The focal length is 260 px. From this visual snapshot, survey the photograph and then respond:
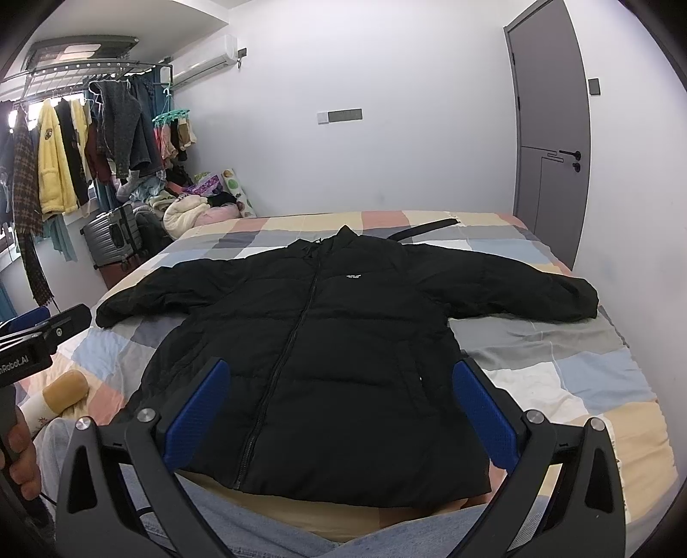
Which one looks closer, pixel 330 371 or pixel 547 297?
pixel 330 371

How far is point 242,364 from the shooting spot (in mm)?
387

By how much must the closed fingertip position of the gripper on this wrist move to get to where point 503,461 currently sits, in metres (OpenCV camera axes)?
(0.051, 0.021, -0.071)

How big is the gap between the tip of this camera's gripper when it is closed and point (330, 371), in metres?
0.251

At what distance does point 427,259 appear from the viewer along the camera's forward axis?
0.610m

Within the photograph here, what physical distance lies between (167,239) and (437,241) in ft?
6.841

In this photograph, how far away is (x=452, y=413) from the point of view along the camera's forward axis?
284mm

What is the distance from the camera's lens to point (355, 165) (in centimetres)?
191.2

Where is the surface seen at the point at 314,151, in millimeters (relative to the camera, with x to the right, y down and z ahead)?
(-205, -1039, 1901)

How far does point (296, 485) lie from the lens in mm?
215

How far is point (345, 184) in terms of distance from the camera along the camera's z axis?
2006 mm

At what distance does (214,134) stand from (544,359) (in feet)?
8.553

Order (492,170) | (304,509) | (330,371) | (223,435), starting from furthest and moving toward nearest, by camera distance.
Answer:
(492,170)
(330,371)
(223,435)
(304,509)

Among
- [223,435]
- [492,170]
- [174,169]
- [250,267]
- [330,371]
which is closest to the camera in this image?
[223,435]

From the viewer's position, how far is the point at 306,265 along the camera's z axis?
69.5 cm

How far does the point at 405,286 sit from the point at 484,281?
17.3cm

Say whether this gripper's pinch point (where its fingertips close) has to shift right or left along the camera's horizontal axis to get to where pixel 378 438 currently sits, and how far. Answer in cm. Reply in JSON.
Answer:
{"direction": "right", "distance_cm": 4.1}

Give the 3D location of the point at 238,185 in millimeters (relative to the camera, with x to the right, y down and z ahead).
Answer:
(-898, -859, 2080)

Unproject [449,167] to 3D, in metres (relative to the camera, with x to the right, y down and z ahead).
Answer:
(0.833, -0.891, 1.776)

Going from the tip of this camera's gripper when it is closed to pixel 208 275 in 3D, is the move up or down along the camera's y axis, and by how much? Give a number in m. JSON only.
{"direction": "up", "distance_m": 0.058}

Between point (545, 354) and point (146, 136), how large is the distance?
2.266 meters

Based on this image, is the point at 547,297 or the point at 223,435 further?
the point at 547,297

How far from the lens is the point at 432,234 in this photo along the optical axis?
88.5 cm

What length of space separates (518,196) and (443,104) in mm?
931

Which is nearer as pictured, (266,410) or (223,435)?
(223,435)

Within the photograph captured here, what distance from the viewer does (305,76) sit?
157.1cm

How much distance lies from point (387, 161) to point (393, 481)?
79.35 inches
